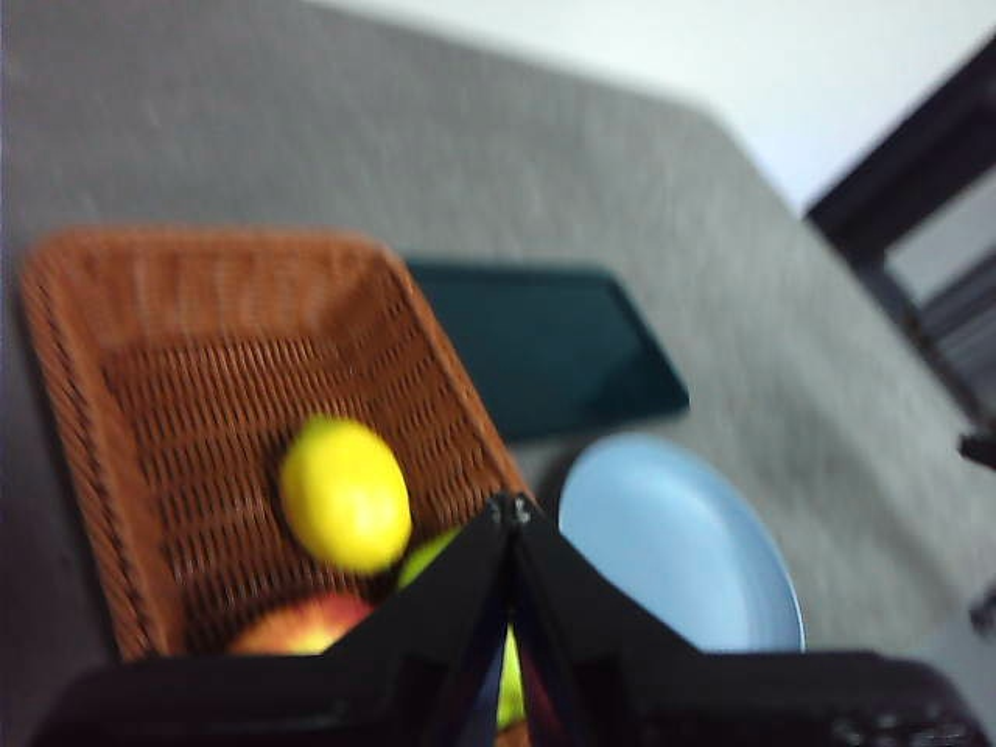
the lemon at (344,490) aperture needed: 5.5 cm.
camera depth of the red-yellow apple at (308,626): 25.7 cm.
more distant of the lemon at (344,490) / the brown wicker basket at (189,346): The brown wicker basket.
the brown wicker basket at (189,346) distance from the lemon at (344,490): 13.4 cm.
